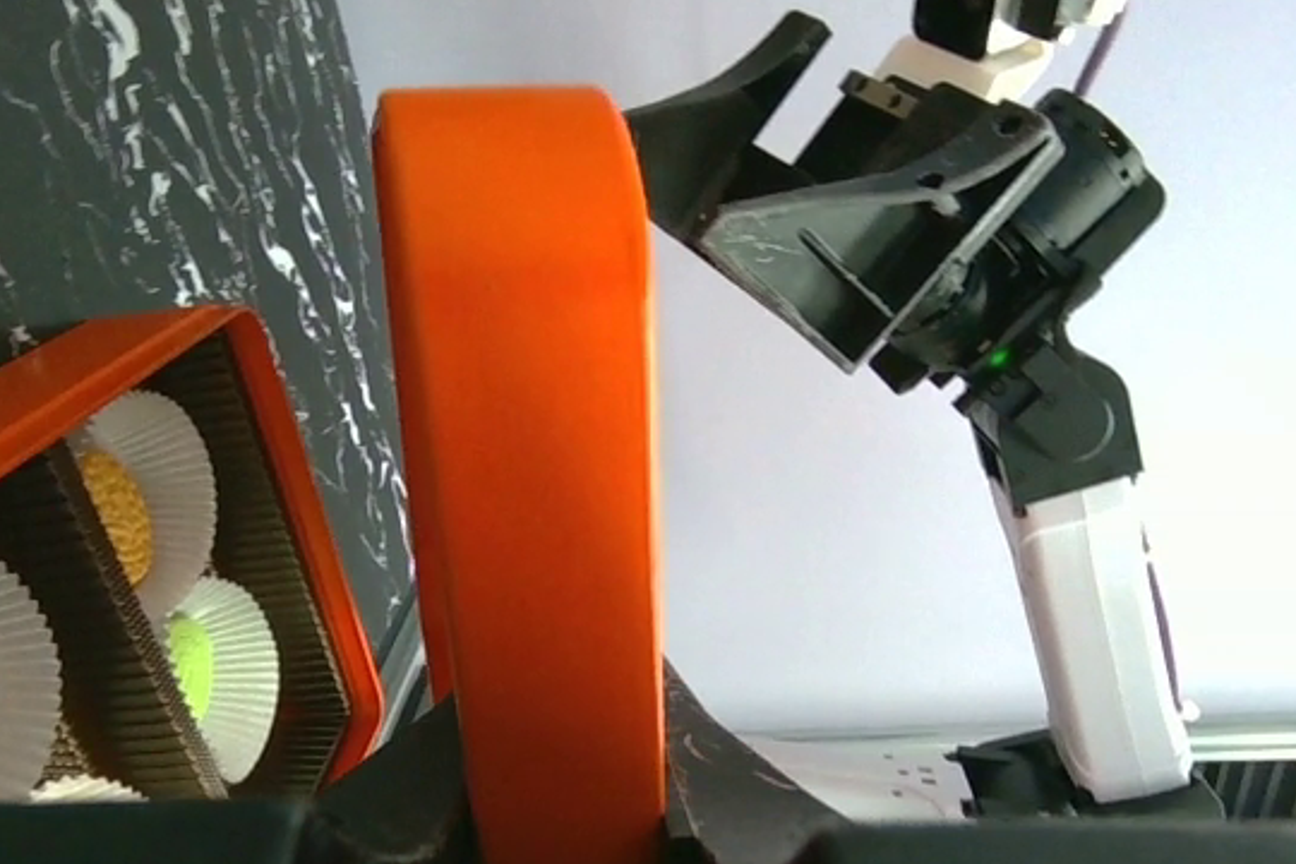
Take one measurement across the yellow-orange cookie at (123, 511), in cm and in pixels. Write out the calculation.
Actual size ≈ 4.3 cm
Edge pixels: (97, 452), (148, 568)
Size in pixels = √((148 − 97)² + (568 − 452)²) = 127 px
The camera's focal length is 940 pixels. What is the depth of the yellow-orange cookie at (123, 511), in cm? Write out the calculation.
Distance from the camera = focal length × actual size / size in pixels = 940 × 4.3 / 127 = 31.8 cm
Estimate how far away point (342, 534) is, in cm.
54.1
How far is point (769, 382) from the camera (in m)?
0.739
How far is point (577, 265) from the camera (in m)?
0.064
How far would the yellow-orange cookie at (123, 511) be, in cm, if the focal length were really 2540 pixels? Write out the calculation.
Distance from the camera = focal length × actual size / size in pixels = 2540 × 4.3 / 127 = 86.0 cm
